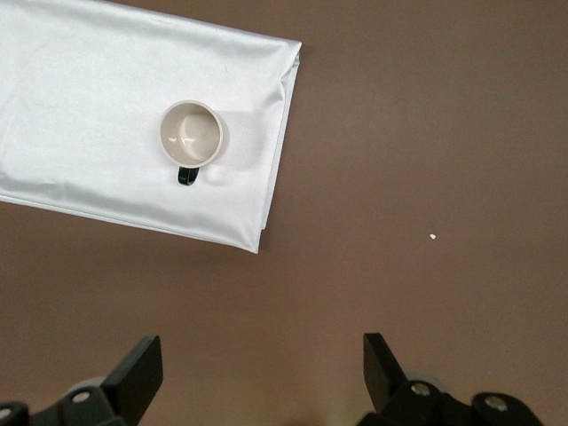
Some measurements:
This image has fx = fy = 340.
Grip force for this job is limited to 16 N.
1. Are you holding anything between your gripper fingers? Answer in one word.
No
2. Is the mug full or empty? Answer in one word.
Empty
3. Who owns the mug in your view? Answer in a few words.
Can't tell from the photo.
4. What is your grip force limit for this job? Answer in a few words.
16 N
5. Range to the mug at pixel column 192, row 136? (in centimetres)
Looks like 57.5 centimetres.
